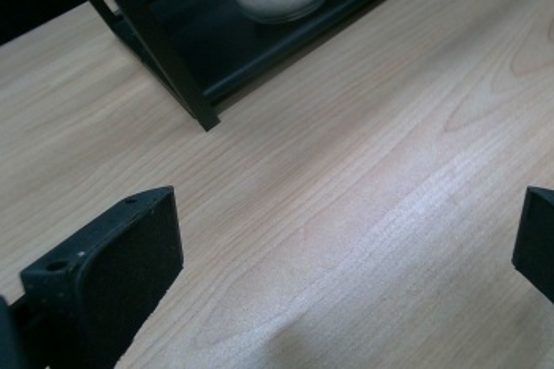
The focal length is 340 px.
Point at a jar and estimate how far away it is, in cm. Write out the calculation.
Position in the image: (271, 5)
Endpoints: (241, 6), (320, 6)
Span in the image = 320 - 241 = 79 px
Physical span: about 5.0 cm
Depth = focal length * physical span / span in the image = 340 * 5.0 / 79 = 21.5 cm
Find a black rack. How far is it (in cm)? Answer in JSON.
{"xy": [203, 48], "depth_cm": 22.5}
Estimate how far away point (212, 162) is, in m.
0.174
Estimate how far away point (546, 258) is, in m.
0.078
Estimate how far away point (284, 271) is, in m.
0.127
